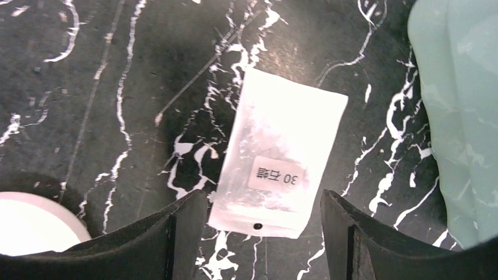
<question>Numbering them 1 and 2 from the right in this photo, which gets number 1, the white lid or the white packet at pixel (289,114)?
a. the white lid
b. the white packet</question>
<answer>b. the white packet</answer>
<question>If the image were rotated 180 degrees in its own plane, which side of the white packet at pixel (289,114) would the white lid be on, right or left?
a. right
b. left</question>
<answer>a. right</answer>
